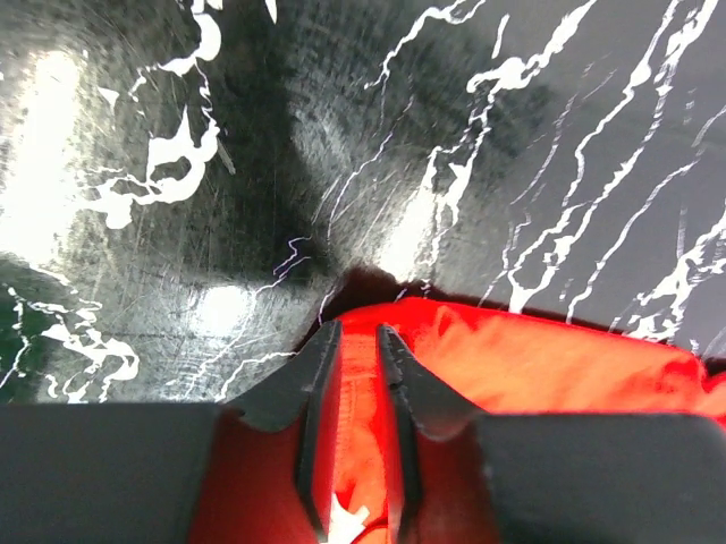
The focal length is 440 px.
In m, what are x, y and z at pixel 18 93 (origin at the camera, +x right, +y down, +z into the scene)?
(-0.082, -0.043, 0.104)

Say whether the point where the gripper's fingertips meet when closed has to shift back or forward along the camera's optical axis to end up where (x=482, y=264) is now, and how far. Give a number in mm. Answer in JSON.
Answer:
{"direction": "forward", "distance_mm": 31}

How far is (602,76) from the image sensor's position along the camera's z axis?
0.508 ft

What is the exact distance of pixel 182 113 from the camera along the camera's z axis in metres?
0.117

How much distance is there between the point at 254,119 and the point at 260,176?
16 mm

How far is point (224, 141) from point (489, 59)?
0.086 metres

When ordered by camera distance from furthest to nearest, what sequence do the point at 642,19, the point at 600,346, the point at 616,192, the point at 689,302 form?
the point at 689,302
the point at 600,346
the point at 616,192
the point at 642,19

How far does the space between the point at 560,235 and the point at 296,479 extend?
0.542ft

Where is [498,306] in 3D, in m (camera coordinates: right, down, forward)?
(0.059, 0.013, 0.196)

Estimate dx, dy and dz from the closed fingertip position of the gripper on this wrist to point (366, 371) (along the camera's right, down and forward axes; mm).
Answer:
(3, 19, 29)

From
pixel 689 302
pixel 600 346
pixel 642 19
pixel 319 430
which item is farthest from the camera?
pixel 689 302

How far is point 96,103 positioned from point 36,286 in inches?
2.23

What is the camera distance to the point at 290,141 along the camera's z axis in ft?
0.429

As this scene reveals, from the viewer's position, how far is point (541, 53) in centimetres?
14.3

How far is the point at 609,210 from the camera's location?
18.9cm

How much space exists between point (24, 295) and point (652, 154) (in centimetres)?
23.2

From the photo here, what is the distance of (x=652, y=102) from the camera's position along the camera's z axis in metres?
0.168

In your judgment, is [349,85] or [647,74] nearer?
[349,85]

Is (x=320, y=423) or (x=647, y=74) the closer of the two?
(x=320, y=423)

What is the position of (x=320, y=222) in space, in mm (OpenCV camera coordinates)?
(-15, -18, 147)

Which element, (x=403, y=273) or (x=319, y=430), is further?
(x=403, y=273)

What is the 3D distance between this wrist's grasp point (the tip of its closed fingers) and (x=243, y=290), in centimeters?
4.2

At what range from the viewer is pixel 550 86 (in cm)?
15.0

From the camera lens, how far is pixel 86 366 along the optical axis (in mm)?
145

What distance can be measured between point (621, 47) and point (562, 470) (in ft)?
0.556

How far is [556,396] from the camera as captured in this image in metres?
0.228

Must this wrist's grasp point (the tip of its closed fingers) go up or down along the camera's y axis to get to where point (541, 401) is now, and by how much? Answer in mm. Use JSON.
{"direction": "down", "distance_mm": 45}
